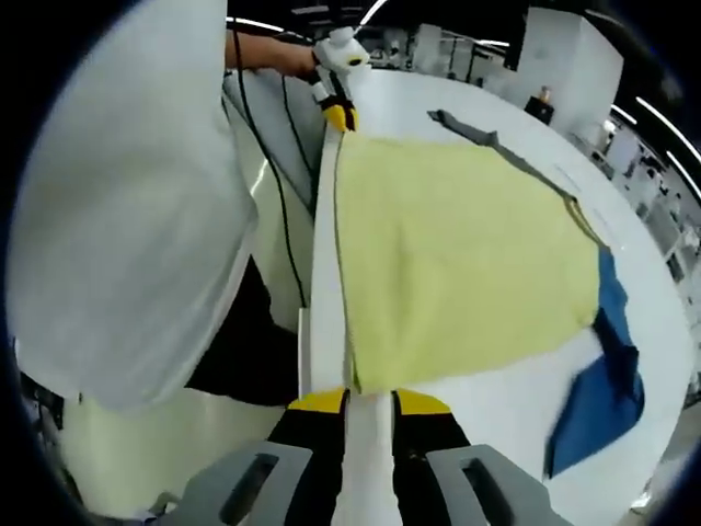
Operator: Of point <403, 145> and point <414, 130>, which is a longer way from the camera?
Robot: point <414, 130>
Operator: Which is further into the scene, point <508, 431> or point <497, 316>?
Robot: point <497, 316>
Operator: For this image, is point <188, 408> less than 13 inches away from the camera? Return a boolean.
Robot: false
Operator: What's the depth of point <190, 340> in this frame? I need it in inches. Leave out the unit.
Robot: 6.5
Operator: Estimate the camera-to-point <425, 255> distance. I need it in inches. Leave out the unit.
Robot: 7.6
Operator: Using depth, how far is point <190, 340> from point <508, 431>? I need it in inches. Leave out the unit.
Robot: 10.7
